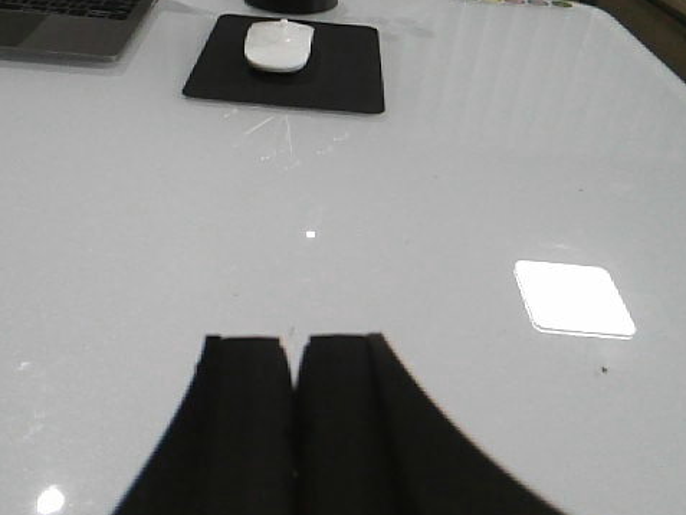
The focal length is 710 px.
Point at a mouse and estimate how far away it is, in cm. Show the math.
Position in the image: (276, 48)
Opposite edges: (245, 46), (311, 46)
Size in the image = 311 - 245 = 66 px
Actual size ~ 5.7 cm
Depth = focal length * actual size / size in the image = 710 * 5.7 / 66 = 61.3 cm
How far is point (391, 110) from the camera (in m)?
0.57
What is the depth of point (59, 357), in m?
0.32
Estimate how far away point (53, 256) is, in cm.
38.4
